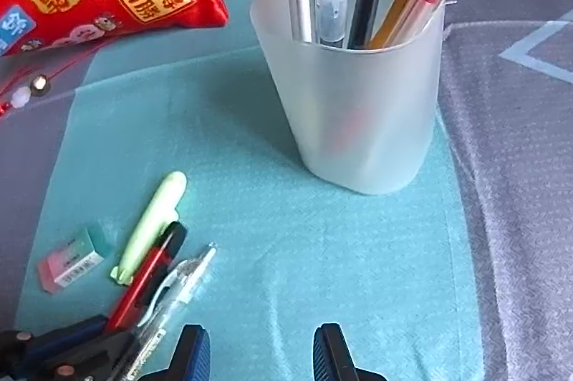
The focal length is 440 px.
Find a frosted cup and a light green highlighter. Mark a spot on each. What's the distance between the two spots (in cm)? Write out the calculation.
Frosted cup: at (360, 109), depth ≈ 15.9 cm
Light green highlighter: at (161, 213), depth ≈ 22.8 cm
Difference in the image plane ≈ 9.7 cm
Depth difference = 22.8 - 15.9 = 6.9 cm
Straight-line distance = √(difference in the image plane² + depth difference²) = √(9.7² + 6.9²) = 11.9 cm
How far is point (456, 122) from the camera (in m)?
0.218
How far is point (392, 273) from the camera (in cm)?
19.1
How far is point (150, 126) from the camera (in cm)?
27.4
